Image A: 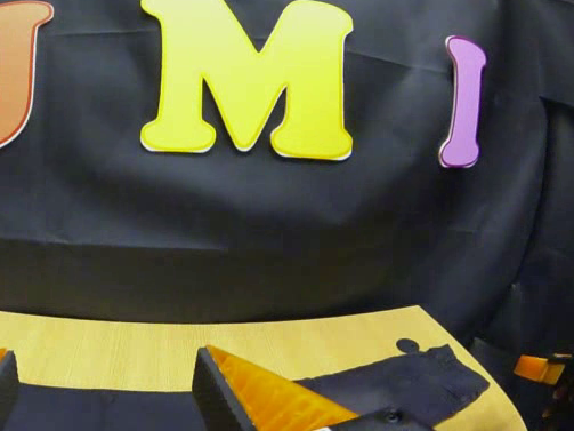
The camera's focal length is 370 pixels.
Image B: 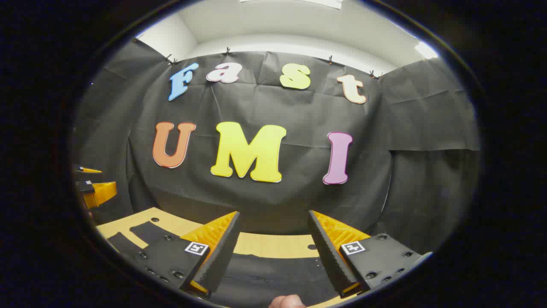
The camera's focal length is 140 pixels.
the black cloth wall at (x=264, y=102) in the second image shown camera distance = 68cm
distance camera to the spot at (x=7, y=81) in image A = 40cm
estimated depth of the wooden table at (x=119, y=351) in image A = 50cm
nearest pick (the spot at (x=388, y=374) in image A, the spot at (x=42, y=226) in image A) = the spot at (x=42, y=226) in image A
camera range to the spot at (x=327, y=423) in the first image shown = 10cm
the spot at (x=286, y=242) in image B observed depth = 58cm
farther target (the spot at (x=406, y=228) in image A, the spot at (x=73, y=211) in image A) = the spot at (x=406, y=228) in image A
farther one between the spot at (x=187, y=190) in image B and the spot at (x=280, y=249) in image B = the spot at (x=187, y=190) in image B
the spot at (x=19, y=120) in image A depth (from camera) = 42cm
